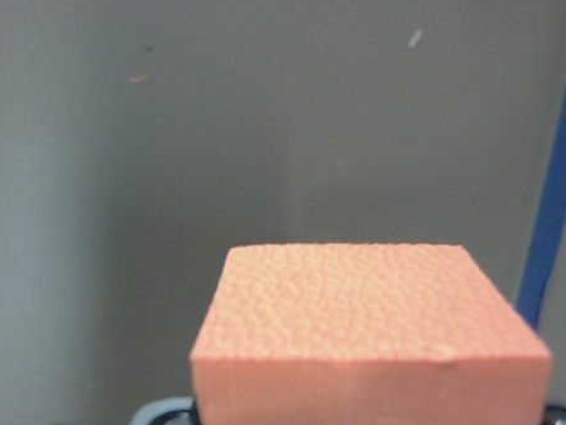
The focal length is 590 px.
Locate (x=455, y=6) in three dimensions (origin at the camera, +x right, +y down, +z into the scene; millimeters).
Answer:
(54, -64, 183)

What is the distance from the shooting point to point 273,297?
120 millimetres

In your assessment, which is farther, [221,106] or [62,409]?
[62,409]

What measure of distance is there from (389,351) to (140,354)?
0.134m

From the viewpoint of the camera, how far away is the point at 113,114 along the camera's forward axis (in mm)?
194

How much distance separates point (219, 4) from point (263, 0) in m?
0.014

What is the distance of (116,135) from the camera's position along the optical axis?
0.642 ft

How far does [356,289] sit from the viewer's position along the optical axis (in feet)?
0.410

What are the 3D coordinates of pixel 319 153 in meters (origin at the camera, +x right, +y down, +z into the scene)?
(0.012, -0.019, 0.194)

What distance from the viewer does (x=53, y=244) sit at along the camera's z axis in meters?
0.204

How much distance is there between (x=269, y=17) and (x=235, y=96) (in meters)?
0.027

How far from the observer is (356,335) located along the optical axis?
0.104 m

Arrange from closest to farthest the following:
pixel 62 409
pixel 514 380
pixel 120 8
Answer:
pixel 514 380
pixel 120 8
pixel 62 409

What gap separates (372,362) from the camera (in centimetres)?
9.6

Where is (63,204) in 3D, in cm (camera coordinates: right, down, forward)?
(-7.3, -0.3, 20.1)

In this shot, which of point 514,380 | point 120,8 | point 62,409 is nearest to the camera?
point 514,380

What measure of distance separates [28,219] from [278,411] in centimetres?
13.8

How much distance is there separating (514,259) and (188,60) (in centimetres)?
12.6

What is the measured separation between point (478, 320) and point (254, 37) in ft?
0.387

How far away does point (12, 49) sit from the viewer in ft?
0.630

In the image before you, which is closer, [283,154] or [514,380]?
[514,380]

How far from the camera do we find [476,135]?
0.190 m
